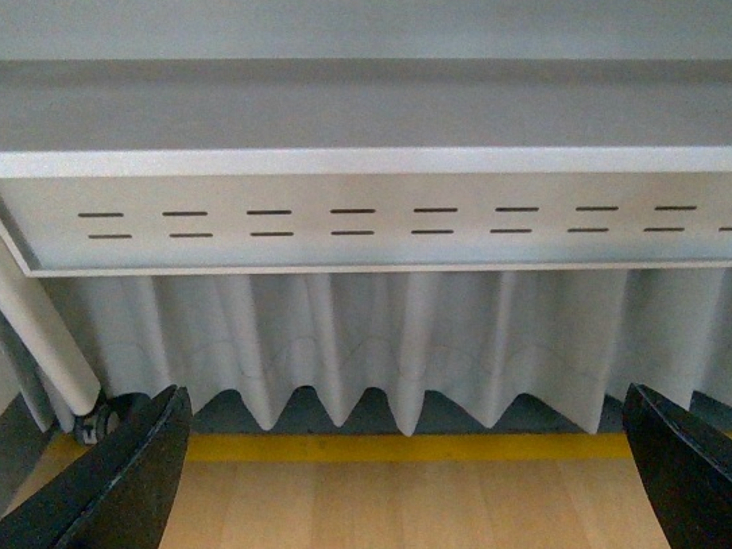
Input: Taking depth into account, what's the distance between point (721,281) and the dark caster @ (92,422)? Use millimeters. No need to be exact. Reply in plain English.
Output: Estimated: 848 mm.
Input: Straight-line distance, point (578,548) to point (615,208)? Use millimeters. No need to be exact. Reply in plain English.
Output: I get 421 mm.
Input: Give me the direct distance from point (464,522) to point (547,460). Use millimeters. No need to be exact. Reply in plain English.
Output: Straight line: 159 mm.
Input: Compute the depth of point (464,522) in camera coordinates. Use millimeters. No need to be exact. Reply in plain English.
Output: It's 699 mm away.
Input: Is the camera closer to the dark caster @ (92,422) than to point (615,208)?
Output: No.
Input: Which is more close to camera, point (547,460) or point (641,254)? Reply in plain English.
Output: Looks like point (641,254).
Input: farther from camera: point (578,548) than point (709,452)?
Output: Yes.
